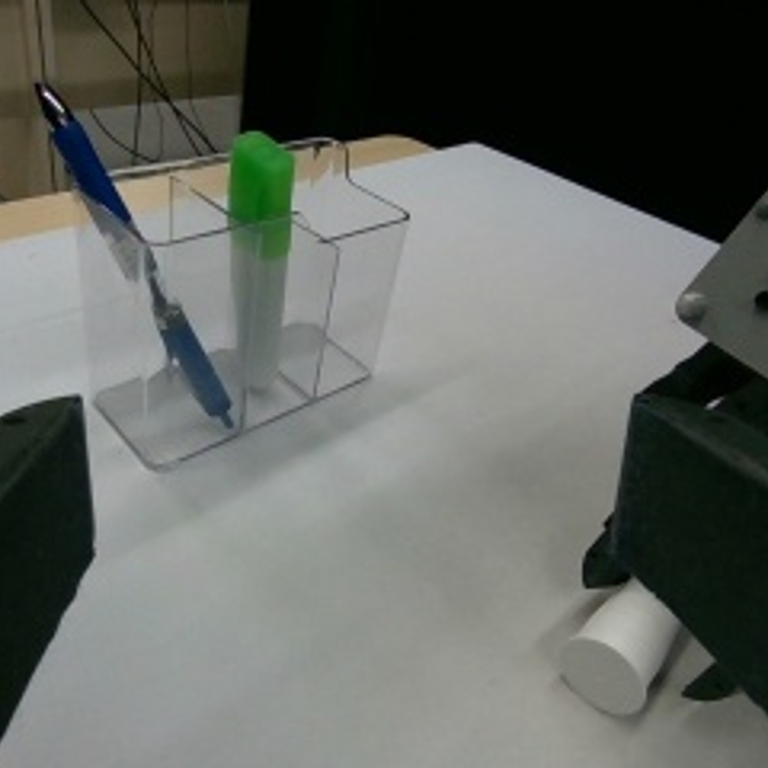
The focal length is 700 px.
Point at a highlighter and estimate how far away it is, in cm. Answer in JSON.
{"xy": [260, 158], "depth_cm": 23.7}
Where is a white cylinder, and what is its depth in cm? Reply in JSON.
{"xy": [612, 654], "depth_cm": 20.6}
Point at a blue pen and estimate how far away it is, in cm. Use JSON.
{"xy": [72, 142], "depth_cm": 23.9}
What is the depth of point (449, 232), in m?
0.505
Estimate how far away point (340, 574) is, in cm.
24.8
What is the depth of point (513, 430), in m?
0.327
